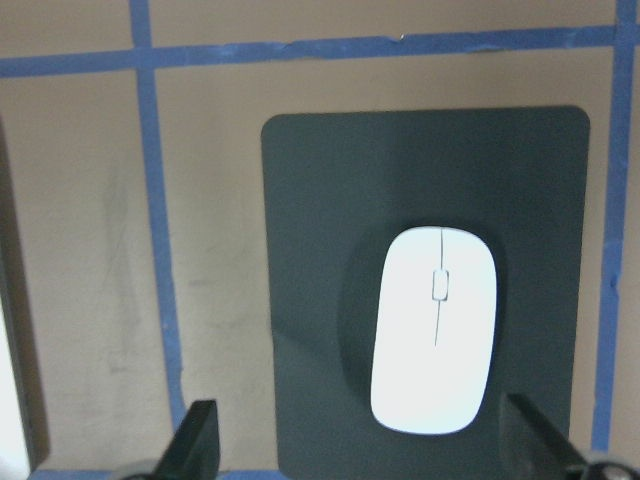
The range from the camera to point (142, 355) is 26 centimetres.
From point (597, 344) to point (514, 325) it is 5 centimetres.
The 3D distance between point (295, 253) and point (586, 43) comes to 18 centimetres.
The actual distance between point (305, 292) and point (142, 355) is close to 10 centimetres.
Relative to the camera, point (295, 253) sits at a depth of 25 centimetres.
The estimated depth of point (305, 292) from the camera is 25 centimetres.
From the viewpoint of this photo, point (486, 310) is 23 centimetres away.
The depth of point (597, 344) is 25 centimetres.
